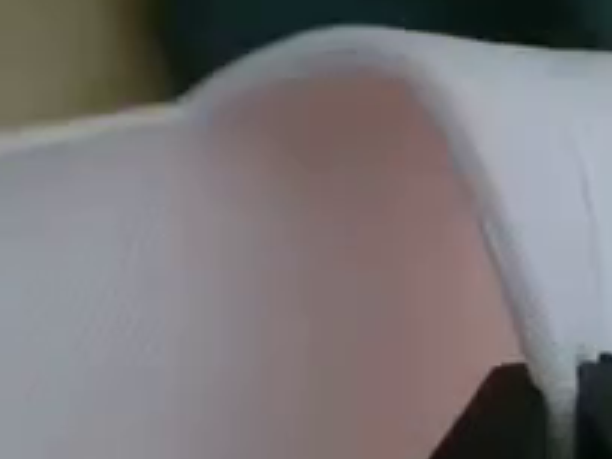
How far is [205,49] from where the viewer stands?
287 millimetres

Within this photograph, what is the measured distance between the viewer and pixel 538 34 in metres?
0.314

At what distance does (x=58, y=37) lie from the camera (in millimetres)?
347

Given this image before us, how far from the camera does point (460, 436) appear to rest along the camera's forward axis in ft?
0.272

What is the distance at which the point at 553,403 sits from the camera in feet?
0.299

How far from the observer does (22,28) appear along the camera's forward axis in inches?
13.52

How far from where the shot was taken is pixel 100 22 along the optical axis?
35.2cm

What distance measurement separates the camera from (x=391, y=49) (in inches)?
5.09
